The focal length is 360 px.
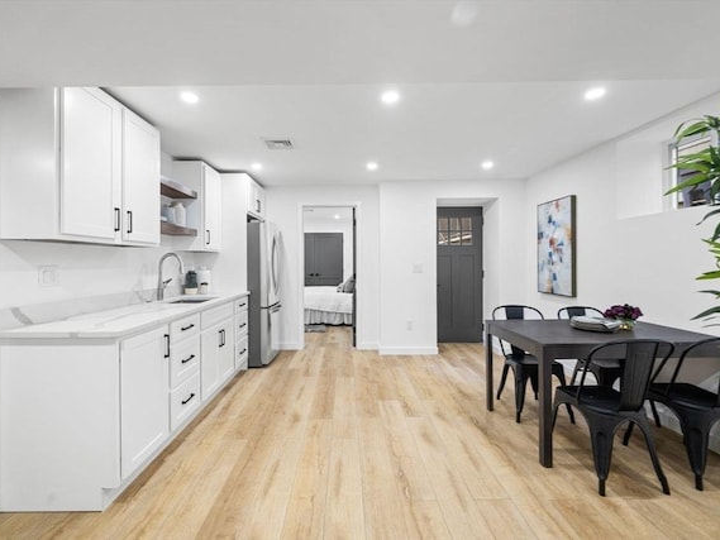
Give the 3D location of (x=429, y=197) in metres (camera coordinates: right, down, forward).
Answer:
(0.96, -1.00, 5.12)

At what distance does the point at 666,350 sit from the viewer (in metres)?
2.40

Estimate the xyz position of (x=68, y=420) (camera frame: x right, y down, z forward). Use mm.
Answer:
(-1501, 775, 1814)

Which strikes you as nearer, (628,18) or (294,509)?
(628,18)

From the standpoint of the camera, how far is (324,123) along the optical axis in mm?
2947

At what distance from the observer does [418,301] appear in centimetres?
511

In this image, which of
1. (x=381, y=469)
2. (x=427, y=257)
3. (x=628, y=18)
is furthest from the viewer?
(x=427, y=257)

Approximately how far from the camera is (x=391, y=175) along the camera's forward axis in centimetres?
476

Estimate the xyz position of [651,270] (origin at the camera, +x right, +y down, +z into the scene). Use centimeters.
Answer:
(239, 0, 311)

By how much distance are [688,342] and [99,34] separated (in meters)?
3.48

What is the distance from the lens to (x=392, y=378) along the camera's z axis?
4026 mm

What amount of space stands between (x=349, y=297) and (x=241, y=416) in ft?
13.5

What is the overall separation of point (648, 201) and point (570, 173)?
946 millimetres

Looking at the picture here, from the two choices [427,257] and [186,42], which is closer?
[186,42]

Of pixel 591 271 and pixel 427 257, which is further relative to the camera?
pixel 427 257

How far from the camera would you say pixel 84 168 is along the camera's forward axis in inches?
81.3

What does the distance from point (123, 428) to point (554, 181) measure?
15.9 ft

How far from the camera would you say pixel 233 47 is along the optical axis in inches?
59.9

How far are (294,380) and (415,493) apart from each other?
2.17 metres

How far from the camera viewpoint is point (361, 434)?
271cm

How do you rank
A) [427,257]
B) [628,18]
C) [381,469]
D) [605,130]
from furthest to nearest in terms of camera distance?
[427,257], [605,130], [381,469], [628,18]

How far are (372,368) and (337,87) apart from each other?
315cm

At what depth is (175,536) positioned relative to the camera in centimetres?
168
